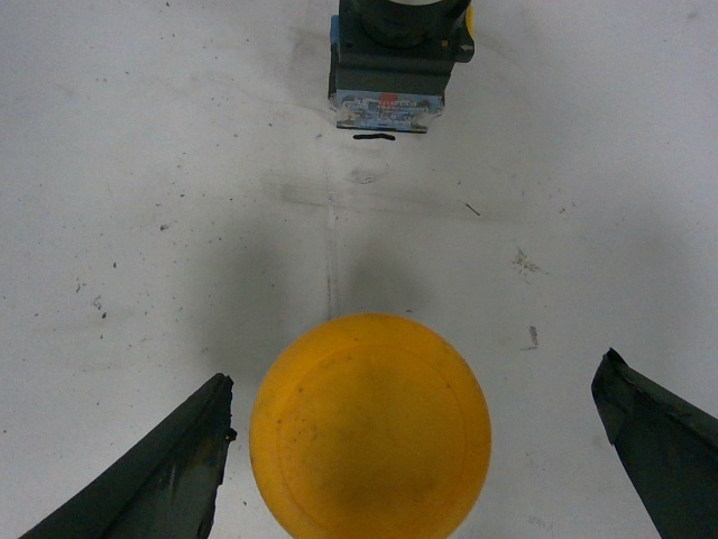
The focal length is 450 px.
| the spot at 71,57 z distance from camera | 15.3 centimetres |
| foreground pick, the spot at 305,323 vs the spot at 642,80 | the spot at 305,323 |
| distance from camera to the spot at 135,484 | 6.7 centimetres |
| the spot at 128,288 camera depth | 14.2 centimetres |
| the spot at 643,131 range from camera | 16.3 centimetres |
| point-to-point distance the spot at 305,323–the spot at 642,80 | 15.3 centimetres |
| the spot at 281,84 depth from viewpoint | 15.6 centimetres |
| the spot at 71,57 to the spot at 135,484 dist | 15.2 centimetres |
